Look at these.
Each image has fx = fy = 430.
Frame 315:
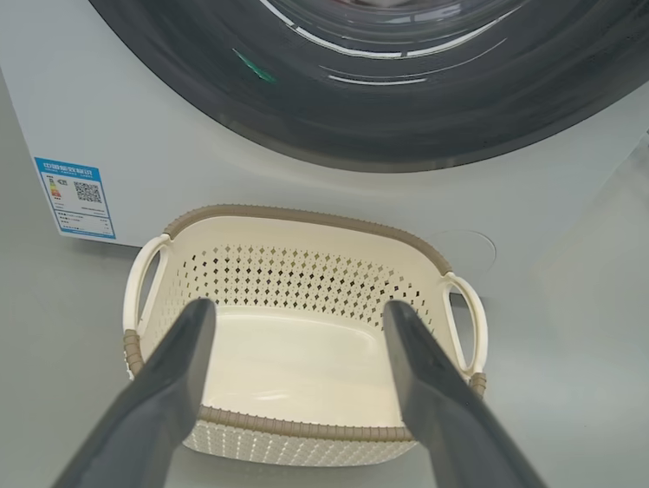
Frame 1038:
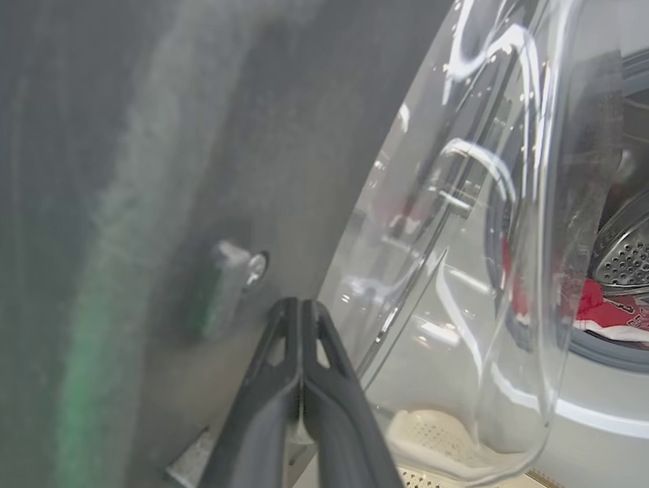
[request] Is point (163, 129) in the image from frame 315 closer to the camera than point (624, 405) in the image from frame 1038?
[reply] yes
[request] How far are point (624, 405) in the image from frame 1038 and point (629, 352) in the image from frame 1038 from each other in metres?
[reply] 0.057 m
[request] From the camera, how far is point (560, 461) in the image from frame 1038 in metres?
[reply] 0.478 m
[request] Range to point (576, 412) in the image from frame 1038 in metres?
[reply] 0.454 m
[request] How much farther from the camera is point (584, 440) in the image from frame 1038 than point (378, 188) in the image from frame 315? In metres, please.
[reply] 0.075 m
